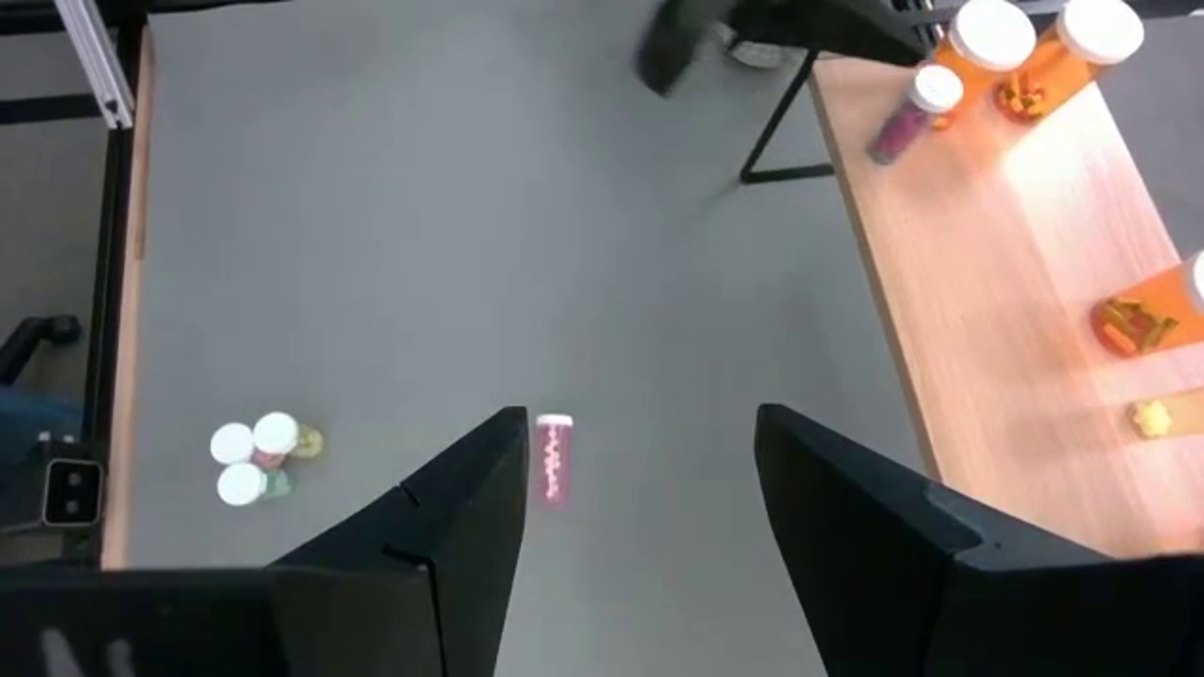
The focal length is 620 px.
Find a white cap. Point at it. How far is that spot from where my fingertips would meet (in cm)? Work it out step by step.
Where the fingertips would meet: at (656, 441), depth: about 10.9 cm
White cap: at (1101, 29), depth: about 33.9 cm
Ahead = object depth - fingertip depth = 33.9 - 10.9 = 23.0 cm
Right of the fingertips: about 27.2 cm
Down from the fingertips: about -19.0 cm
Straight-line distance = sqrt(ahead^2 + right^2 + down^2) = sqrt(23.0^2 + 27.2^2 + (-19.0)^2) = 40.4 cm
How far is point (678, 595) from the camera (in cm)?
43.5
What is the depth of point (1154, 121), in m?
1.625
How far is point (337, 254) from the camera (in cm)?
50.0
